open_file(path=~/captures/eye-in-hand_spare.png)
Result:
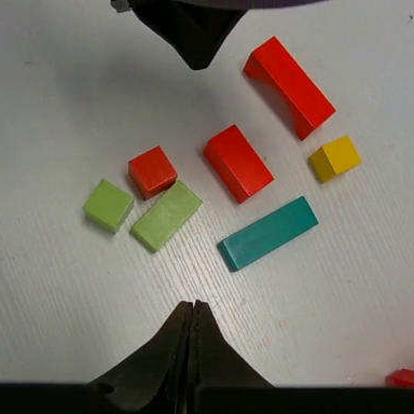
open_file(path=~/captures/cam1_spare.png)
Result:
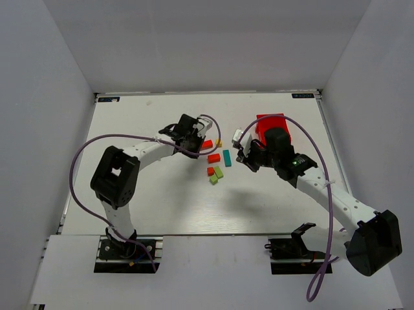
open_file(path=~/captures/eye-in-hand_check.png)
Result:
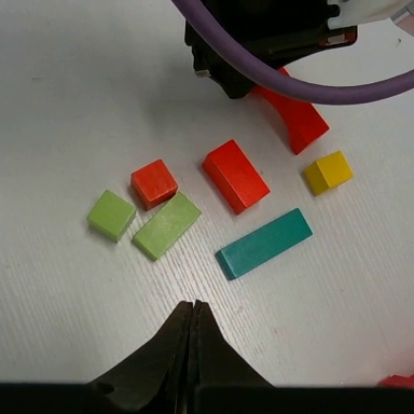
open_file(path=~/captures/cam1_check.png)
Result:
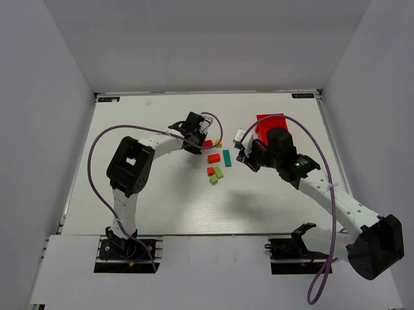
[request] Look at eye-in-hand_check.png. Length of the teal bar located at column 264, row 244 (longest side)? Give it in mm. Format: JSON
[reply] {"answer_mm": 78}
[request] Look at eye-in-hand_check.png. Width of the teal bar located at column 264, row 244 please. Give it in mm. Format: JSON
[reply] {"answer_mm": 24}
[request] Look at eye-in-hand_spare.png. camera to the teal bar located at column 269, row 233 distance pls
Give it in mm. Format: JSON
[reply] {"answer_mm": 315}
